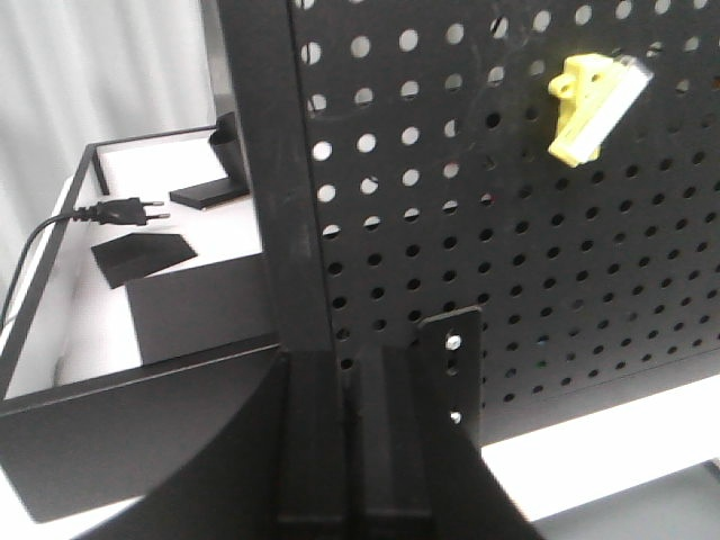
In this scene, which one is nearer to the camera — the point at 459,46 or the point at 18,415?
the point at 459,46

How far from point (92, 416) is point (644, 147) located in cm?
26.5

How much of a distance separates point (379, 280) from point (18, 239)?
88.6 cm

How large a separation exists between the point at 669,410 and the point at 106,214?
0.394 meters

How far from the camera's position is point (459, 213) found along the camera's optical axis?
0.220 m

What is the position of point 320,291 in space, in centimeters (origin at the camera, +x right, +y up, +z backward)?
(-1.1, -1.8, -21.9)

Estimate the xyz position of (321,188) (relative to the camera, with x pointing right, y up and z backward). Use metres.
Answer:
(-0.009, 0.021, -0.199)

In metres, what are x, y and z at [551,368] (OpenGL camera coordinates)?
(0.100, -0.060, -0.274)

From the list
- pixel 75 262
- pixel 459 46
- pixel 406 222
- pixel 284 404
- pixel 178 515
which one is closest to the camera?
pixel 178 515

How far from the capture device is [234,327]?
0.265 m

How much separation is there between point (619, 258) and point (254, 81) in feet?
0.591

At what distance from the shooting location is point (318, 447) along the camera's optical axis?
0.078 metres

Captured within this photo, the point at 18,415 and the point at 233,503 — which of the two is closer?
the point at 233,503

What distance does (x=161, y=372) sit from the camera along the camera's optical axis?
25.2 centimetres

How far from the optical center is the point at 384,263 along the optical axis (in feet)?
0.724

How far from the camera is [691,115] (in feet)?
0.761

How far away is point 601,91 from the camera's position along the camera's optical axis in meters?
0.195

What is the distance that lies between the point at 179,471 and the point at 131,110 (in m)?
0.932

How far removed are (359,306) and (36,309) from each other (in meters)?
0.207

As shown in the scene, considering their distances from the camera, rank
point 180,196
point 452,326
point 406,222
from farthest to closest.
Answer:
1. point 180,196
2. point 452,326
3. point 406,222

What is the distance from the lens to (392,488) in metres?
0.070

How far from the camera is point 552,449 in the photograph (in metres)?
0.287

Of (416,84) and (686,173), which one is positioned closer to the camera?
(416,84)
